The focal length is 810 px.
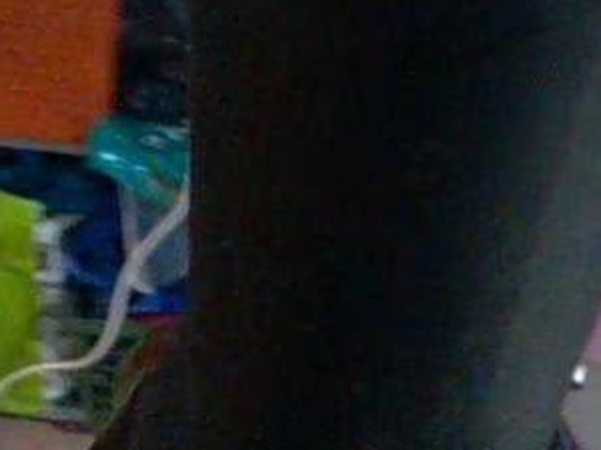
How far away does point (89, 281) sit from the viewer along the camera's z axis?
0.87 metres

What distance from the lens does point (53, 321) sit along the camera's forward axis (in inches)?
35.64

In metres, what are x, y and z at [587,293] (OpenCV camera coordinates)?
(0.019, 0.005, 0.056)

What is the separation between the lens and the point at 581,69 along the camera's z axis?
4.9cm

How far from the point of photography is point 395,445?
0.169 ft

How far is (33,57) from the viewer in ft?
2.32

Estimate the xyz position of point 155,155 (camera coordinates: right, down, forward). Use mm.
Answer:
(-132, -62, 735)

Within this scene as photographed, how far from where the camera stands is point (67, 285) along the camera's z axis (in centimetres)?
88.3

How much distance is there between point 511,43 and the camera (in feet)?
0.15

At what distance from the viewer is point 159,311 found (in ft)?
2.87

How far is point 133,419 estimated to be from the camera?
0.07 meters

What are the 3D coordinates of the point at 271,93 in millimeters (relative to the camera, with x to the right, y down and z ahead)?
(-2, -8, 53)
